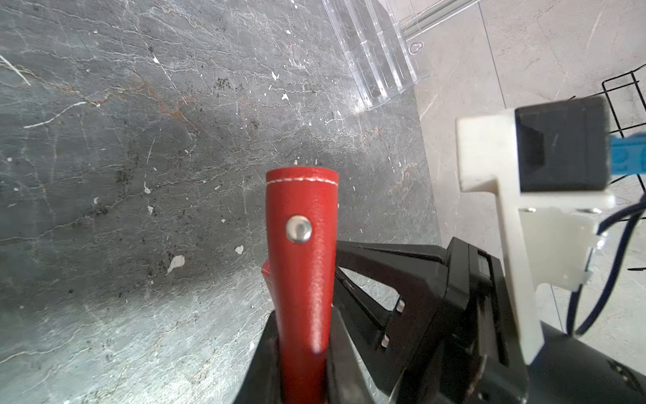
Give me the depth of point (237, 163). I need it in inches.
9.2 in.
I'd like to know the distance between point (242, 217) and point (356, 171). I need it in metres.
0.215 m.
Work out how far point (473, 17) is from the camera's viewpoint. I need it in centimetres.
67.7 cm.
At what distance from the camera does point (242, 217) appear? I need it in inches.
9.1 in.
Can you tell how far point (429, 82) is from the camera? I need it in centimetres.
74.6 cm.
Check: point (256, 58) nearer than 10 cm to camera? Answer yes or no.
No.
